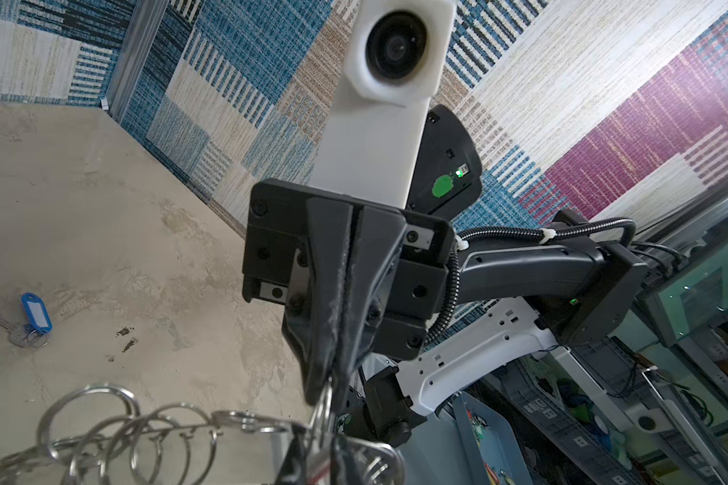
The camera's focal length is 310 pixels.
The arm's lateral step to align the jaws with the blue-tagged key is 12 in to the left.
